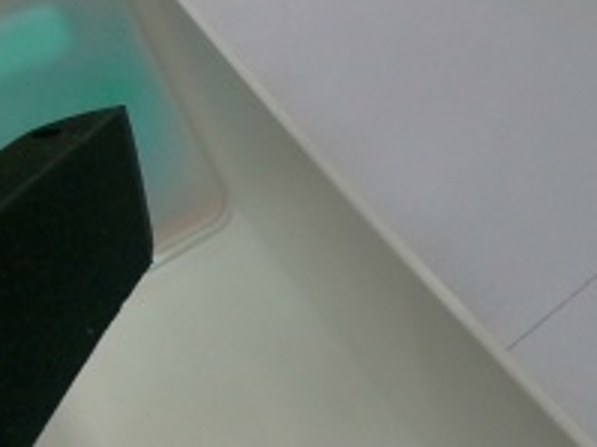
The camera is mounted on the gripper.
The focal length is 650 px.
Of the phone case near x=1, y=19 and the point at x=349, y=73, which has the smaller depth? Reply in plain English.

The phone case near x=1, y=19 and the point at x=349, y=73 differ in depth, and the closer of them is the phone case near x=1, y=19.

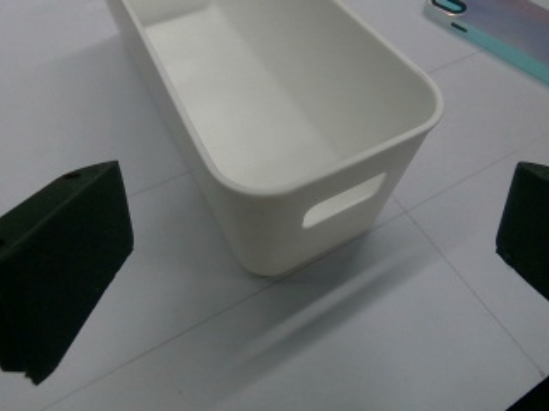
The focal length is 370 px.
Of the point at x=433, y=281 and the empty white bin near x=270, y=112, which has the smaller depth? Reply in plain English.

The point at x=433, y=281 and the empty white bin near x=270, y=112 differ in depth, and the closer of them is the point at x=433, y=281.

